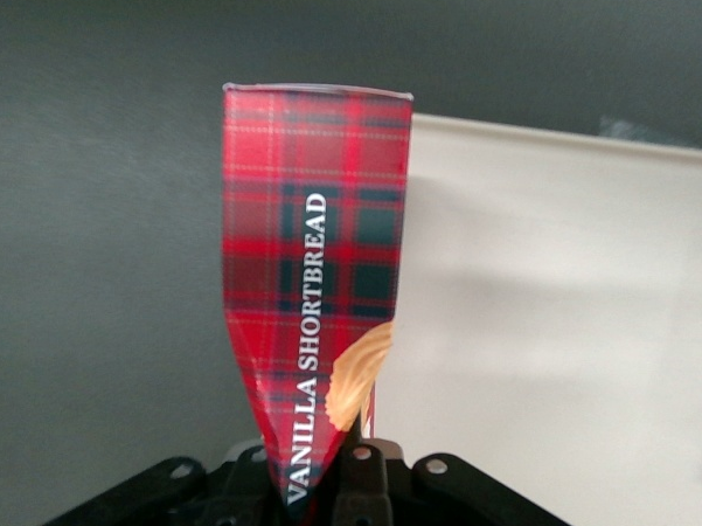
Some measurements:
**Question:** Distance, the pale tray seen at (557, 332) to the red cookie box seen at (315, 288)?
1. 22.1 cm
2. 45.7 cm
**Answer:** 1

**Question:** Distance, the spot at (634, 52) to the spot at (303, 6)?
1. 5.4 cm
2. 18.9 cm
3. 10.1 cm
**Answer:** 2

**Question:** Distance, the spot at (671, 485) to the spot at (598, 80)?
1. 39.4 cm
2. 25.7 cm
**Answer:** 2

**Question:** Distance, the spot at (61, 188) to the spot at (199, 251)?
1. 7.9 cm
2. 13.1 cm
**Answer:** 1

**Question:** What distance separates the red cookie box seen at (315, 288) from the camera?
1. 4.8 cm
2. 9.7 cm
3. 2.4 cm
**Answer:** 2

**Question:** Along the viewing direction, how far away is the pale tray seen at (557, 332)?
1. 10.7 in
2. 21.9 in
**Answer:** 1

